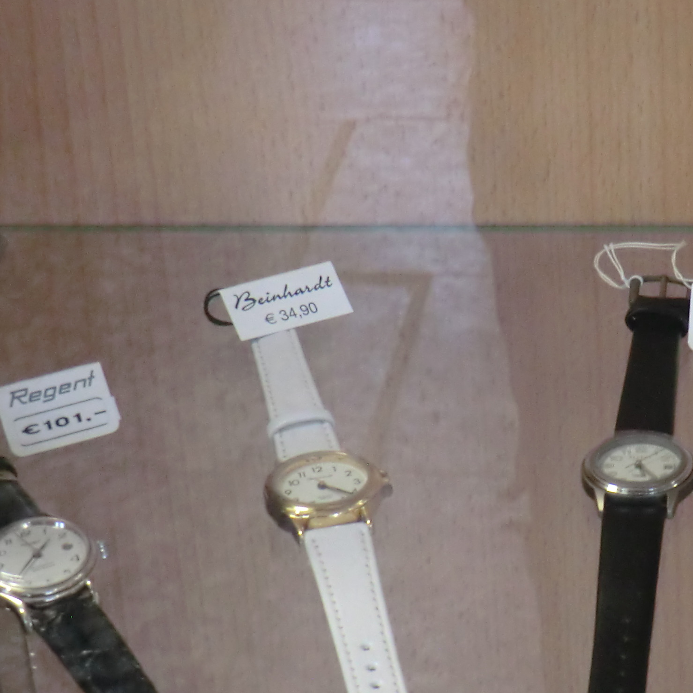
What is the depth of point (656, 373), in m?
0.578
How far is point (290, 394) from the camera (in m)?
0.576
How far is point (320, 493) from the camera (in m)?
0.532
